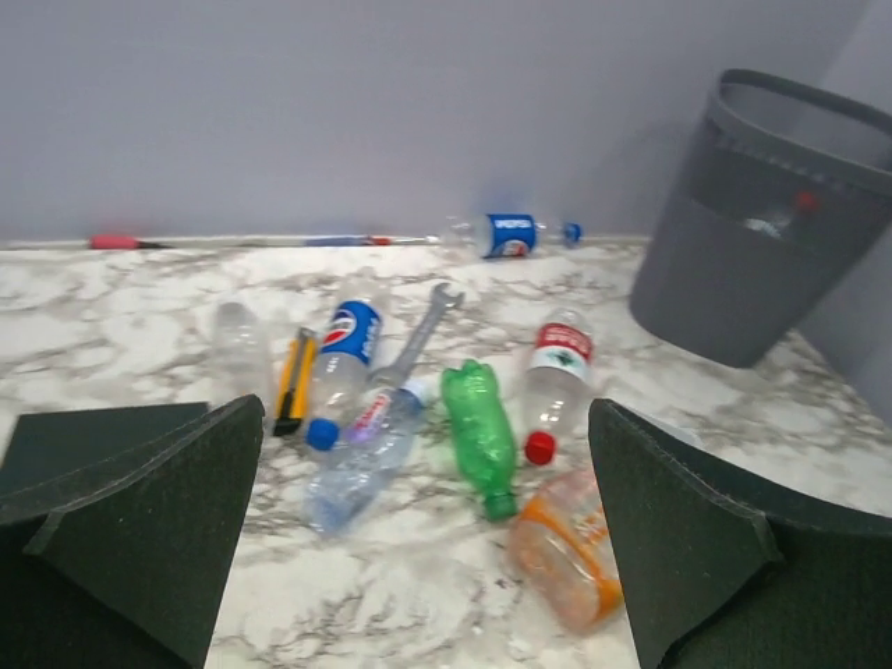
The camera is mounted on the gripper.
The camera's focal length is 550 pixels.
The sideways direction that takes the gripper away from the green cap located at x=499, y=508 is left.
From the camera's view, the small orange bottle is located, with respect to the hand, on the right.
